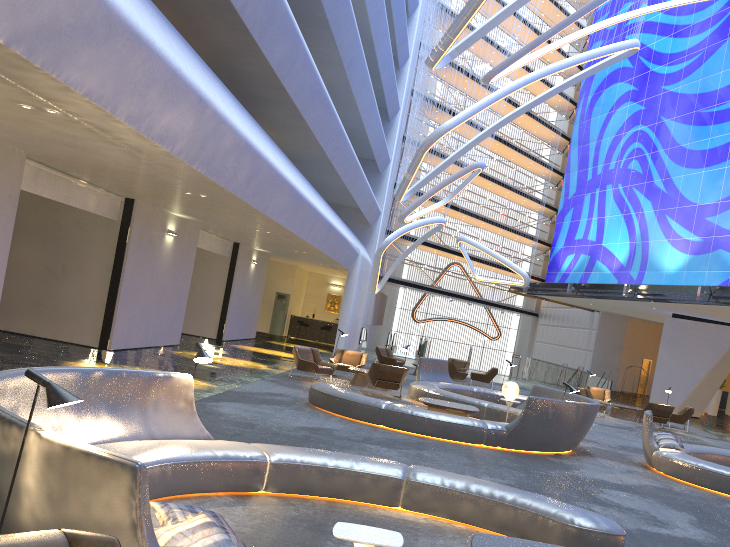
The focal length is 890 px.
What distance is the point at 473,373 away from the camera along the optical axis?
30294 mm

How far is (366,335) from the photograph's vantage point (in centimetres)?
4698

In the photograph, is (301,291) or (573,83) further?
(301,291)

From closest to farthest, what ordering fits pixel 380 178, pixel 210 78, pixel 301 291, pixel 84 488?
pixel 84 488
pixel 210 78
pixel 380 178
pixel 301 291

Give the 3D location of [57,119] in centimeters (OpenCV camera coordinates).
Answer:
(-359, -179, 1074)

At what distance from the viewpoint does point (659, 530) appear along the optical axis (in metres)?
9.90

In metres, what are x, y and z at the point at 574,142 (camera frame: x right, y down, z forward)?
(10.63, -6.64, 44.84)

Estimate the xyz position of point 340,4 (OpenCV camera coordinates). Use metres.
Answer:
(-0.57, -6.42, 21.67)

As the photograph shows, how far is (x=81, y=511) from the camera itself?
4.37 metres

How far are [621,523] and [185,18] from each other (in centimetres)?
1240

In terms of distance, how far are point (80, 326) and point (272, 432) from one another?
31.0 feet

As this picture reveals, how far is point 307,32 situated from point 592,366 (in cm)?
3035

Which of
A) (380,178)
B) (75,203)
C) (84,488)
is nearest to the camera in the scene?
(84,488)

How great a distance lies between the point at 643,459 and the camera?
16.9m

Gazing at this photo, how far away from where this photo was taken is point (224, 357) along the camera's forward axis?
2395cm

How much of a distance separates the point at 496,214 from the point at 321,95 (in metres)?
37.8

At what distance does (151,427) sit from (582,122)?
130 ft

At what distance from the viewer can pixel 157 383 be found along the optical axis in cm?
828

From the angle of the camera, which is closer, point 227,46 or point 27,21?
point 27,21

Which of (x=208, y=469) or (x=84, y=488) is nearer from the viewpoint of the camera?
(x=84, y=488)

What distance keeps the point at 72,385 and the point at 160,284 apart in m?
15.7

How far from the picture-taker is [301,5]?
75.2 feet

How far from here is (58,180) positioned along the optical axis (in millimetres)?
16992
